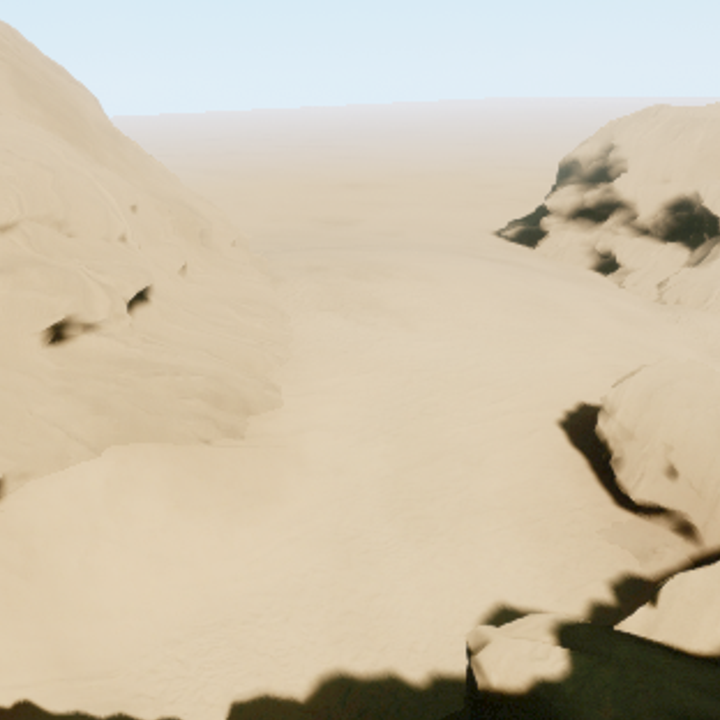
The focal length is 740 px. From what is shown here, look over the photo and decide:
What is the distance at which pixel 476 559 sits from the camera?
90.8 feet

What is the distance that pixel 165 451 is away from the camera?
25.4m

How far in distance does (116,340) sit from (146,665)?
12016mm

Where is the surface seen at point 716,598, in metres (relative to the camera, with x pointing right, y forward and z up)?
(4.48, 10.81, -3.13)

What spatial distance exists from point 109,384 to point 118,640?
8.87 metres

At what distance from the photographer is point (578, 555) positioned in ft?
96.1

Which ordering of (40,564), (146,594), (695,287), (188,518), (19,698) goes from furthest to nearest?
(695,287), (188,518), (146,594), (40,564), (19,698)

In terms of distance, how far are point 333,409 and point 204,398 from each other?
6.88 m

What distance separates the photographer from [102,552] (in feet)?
72.2

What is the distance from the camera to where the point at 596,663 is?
379 inches

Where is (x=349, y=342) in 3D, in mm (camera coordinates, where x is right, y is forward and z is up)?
(-876, 39434, 889)

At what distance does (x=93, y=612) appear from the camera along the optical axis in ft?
68.4

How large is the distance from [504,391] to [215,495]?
57.5 ft

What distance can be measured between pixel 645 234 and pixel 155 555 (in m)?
69.0

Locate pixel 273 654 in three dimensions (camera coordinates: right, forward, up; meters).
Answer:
(-2.77, 22.30, -8.93)

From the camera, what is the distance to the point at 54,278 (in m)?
23.7

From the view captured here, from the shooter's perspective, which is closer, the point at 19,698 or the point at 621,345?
the point at 19,698

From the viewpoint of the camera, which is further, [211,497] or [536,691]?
[211,497]

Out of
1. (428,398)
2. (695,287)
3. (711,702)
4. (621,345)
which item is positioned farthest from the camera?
(695,287)

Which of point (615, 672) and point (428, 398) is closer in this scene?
point (615, 672)

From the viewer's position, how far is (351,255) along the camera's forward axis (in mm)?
58869

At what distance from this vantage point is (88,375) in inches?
982

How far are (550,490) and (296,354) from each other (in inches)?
512
